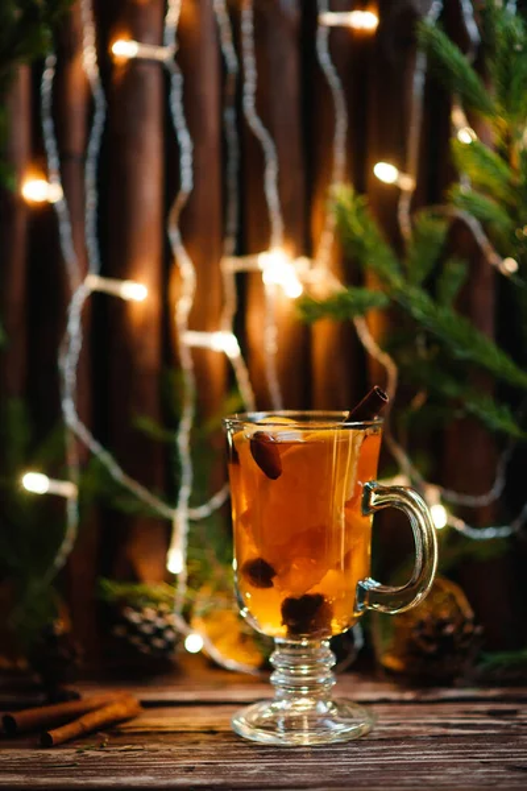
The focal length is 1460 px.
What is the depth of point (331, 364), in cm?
80.2
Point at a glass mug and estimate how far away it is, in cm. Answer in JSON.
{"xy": [312, 559], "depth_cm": 65.9}
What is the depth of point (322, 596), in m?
0.662
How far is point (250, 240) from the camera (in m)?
0.804
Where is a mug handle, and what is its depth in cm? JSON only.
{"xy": [422, 550], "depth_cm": 65.9}
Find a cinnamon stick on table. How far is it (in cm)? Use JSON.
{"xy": [94, 721], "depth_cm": 66.9}
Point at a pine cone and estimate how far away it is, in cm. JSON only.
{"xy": [435, 637], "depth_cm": 74.1}
